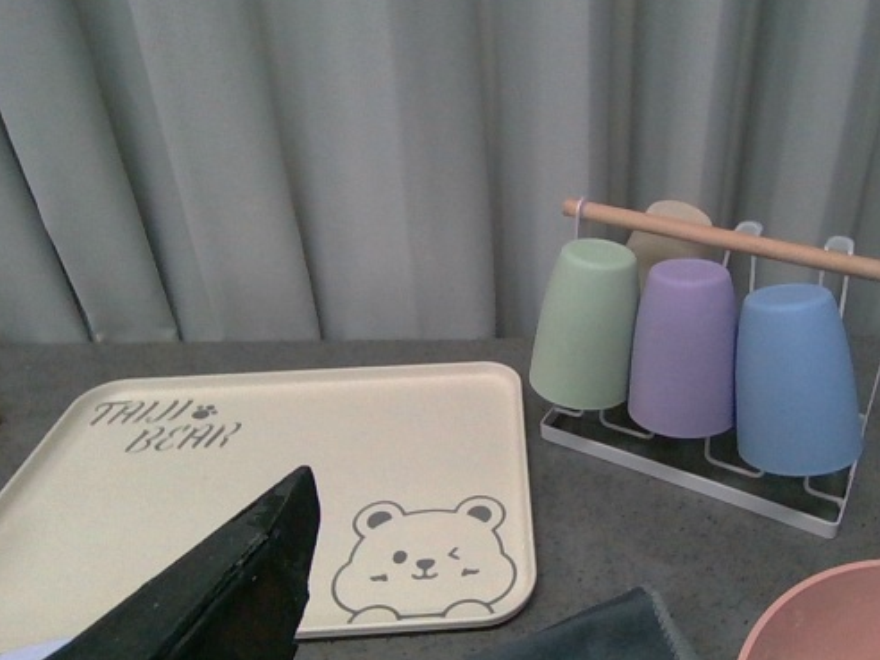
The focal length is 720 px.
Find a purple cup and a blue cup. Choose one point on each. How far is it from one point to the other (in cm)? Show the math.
Purple cup: at (687, 308), depth: about 44.5 cm
Blue cup: at (798, 414), depth: about 42.4 cm
Difference in the image plane: about 8.9 cm
Depth difference = 44.5 - 42.4 = 2.1 cm
Straight-line distance = sqrt(difference in the image plane^2 + depth difference^2) = sqrt(8.9^2 + 2.1^2) = 9.1 cm
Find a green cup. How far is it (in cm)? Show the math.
Pixel: (583, 335)
Edges: (575, 409), (595, 238)
Size in the image = sqrt((595 - 575)^2 + (409 - 238)^2) = 172 px
Actual size: about 12.1 cm
Depth = focal length * actual size / size in the image = 720 * 12.1 / 172 = 50.7 cm
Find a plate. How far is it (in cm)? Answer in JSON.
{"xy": [414, 449], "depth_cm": 55.2}
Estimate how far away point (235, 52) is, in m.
0.551
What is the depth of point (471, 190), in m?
0.631
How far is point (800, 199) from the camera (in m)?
0.648
